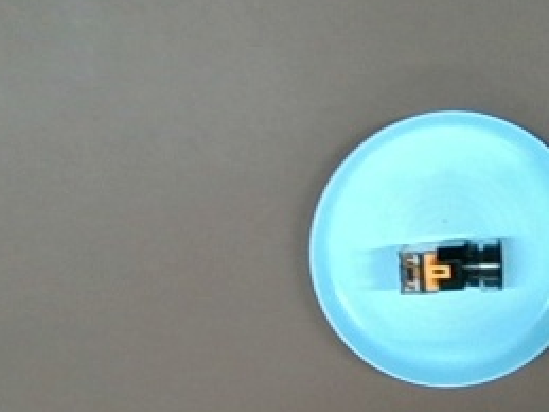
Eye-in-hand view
Depth to the point at x=499, y=313, please. I need it in m.
Answer:
0.557 metres.
The point at x=81, y=66: more than 0.3 metres from the lens or not?
Answer:
Yes.
From the camera, how far is the point at x=261, y=311 (m)?
Answer:
0.585 metres.
Estimate depth: the point at x=221, y=170. I need it in m.
Answer:
0.579 metres.
Can you tell how far the point at x=255, y=39 is from the camera (m)?
Answer:
0.567 metres.
I want to know how far the point at x=81, y=383 is from the camera. I need it in m.
Answer:
0.609 metres.
How far away does the point at x=285, y=272 sit from the point where this was shot (m)?
Answer:
0.580 metres.
What is the true 3D distance from the point at x=255, y=39 to the point at x=81, y=66 (m)?
Answer:
0.121 metres.
